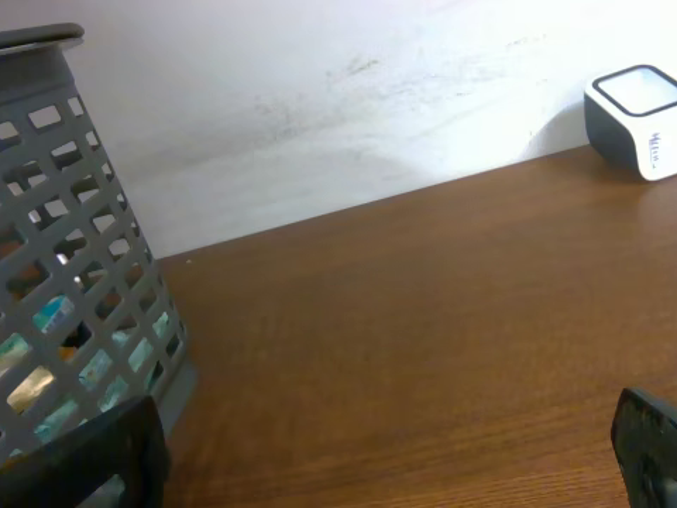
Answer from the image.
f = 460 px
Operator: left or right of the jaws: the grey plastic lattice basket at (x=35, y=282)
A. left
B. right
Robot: A
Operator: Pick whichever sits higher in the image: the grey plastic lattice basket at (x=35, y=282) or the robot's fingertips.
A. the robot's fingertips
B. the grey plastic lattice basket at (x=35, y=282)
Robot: B
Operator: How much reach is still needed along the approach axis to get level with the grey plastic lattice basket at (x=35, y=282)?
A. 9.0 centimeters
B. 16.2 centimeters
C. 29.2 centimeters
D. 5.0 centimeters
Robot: B
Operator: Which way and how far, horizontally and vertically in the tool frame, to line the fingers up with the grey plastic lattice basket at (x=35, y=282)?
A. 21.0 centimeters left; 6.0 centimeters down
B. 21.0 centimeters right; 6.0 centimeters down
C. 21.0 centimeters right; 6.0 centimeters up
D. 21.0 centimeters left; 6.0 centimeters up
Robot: A
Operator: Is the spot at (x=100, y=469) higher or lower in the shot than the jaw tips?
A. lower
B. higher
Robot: A
